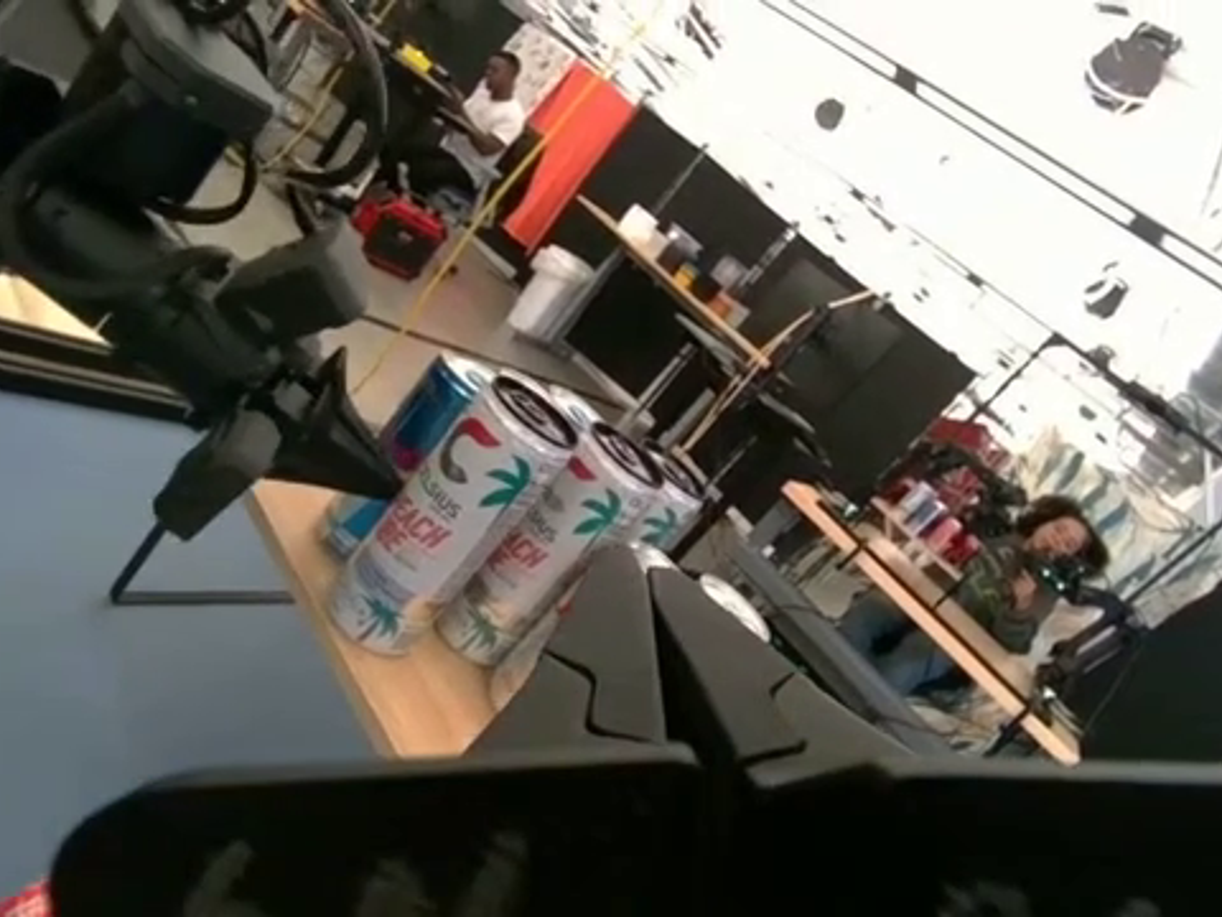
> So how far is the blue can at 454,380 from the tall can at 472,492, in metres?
They're about 0.08 m apart.
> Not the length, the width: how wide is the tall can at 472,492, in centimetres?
Around 5 cm, I'd say.
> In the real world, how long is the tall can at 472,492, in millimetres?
163 mm end to end.
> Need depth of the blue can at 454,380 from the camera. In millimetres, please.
461 mm from the camera.
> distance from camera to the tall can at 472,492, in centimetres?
Around 41 cm.
